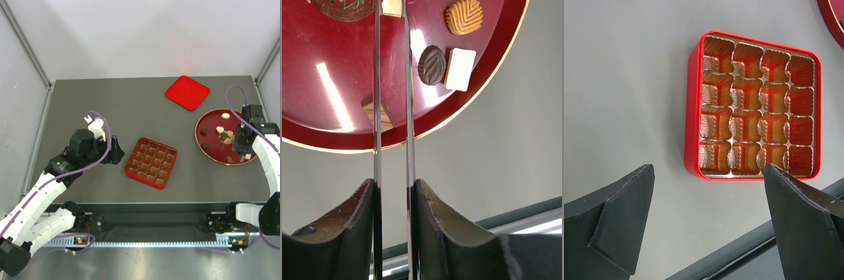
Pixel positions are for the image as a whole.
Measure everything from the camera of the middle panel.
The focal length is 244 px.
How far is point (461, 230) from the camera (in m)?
0.075
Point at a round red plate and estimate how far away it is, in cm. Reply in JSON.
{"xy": [296, 118], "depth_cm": 24.0}
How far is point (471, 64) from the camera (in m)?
0.220
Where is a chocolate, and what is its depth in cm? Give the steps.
Position in the image: (459, 68)
Edge pixels: (456, 90), (463, 49)
Size in the image = √((463 - 456)² + (90 - 49)²) = 42 px
True size ≈ 3.6 cm
Distance from the camera = focal length × true size / size in the image = 244 × 3.6 / 42 = 20.9 cm
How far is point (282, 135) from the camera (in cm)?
22.6
